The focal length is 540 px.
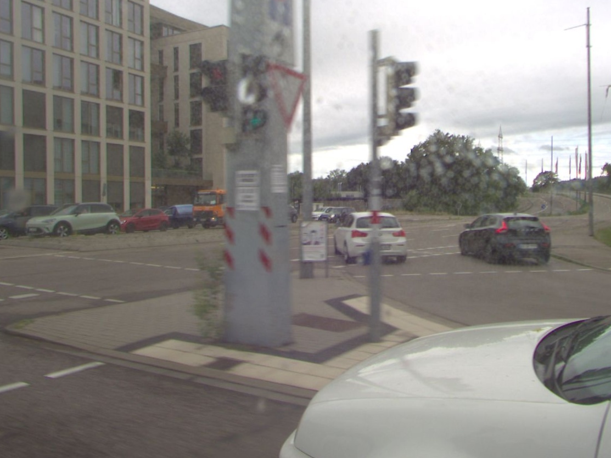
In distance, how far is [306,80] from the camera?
21.1 ft

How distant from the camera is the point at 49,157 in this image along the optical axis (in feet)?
157

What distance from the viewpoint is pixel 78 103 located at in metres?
50.1

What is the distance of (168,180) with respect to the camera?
204ft

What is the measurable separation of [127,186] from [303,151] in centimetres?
4647

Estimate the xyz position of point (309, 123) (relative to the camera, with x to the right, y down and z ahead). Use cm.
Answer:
(11, -229, 1217)

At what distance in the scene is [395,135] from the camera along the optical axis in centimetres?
596

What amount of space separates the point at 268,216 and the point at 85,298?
17.1 feet

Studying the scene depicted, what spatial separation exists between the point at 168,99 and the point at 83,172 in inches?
960

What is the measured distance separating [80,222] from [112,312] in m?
18.8

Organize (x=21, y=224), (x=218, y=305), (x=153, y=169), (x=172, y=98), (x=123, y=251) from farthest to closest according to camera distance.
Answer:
(x=172, y=98) → (x=153, y=169) → (x=21, y=224) → (x=123, y=251) → (x=218, y=305)

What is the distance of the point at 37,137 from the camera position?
4715cm

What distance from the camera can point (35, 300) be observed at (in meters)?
9.49

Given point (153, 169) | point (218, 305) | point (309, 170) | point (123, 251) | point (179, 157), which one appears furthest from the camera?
point (179, 157)

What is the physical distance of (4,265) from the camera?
46.8 feet

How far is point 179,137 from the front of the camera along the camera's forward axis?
66.2 m

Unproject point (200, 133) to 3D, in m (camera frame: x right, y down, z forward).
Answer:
(-13.44, -11.84, 69.89)

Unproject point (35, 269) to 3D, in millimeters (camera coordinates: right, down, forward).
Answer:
(-6541, 940, 13610)

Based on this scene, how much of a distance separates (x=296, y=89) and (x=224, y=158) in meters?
62.6

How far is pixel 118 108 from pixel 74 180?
840cm

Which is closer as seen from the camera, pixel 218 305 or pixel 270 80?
pixel 270 80

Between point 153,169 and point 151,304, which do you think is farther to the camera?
point 153,169

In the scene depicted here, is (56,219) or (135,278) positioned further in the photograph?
(56,219)
